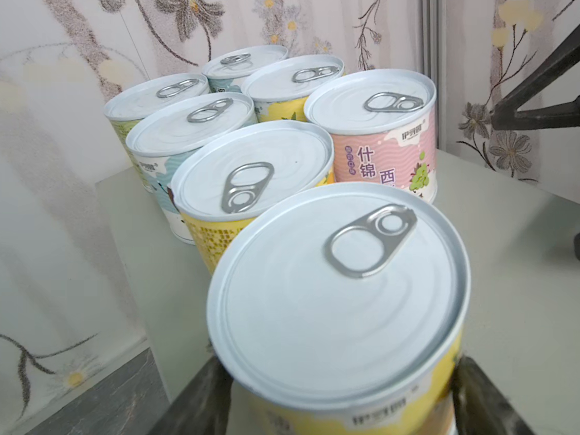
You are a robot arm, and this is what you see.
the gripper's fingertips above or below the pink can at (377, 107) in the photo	below
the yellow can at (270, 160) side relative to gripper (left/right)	left
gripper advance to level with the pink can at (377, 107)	12 cm
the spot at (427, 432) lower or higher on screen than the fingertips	lower
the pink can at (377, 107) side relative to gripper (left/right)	right
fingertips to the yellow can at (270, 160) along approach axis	9 cm
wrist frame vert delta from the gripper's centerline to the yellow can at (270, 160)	2 cm up
